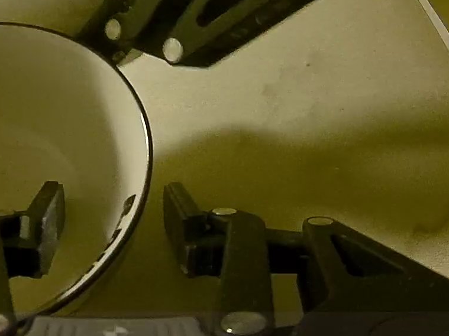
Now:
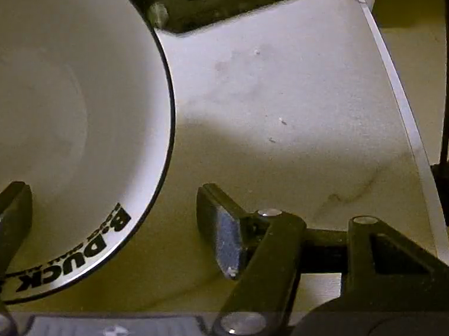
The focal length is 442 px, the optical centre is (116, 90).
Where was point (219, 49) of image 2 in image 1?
[265, 68]
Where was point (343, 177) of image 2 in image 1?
[424, 197]
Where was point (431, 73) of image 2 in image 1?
out of view
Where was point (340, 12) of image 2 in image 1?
out of view
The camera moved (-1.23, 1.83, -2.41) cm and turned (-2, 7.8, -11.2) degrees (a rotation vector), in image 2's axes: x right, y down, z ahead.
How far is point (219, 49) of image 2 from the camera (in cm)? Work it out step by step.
Same point in image 1: (265, 68)
Lens distortion: too large to triangulate
Estimated depth ≈ 26.8 cm
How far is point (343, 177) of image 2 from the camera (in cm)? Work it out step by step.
Same point in image 1: (424, 197)
Lens distortion: too large to triangulate
Estimated depth ≈ 17.8 cm
